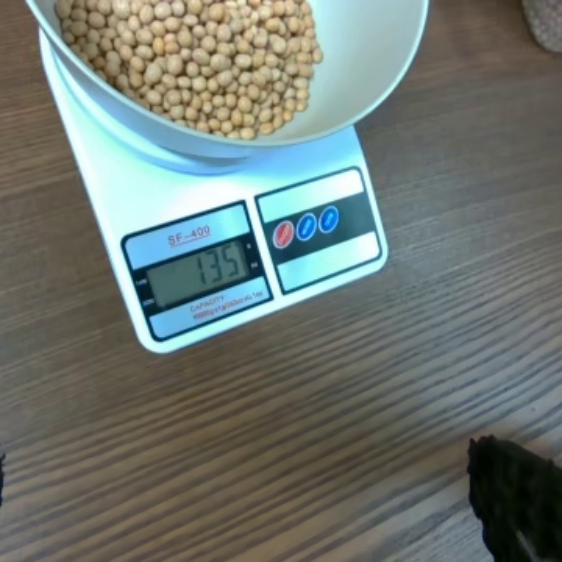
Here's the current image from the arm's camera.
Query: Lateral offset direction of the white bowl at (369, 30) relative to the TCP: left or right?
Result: right
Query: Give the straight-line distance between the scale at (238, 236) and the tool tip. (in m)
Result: 0.178
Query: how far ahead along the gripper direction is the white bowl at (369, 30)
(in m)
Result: 0.190
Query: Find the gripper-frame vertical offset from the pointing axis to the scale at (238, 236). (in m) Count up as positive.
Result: -0.022
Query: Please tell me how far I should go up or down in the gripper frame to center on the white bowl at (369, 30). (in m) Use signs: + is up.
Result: 0.074
